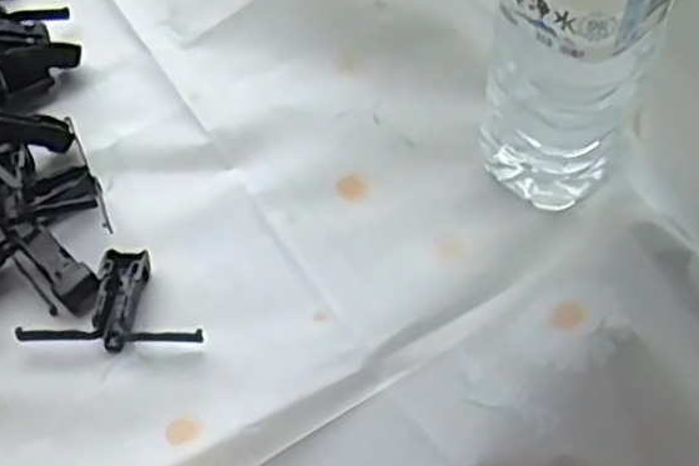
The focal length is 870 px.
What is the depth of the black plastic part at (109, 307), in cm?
40.8
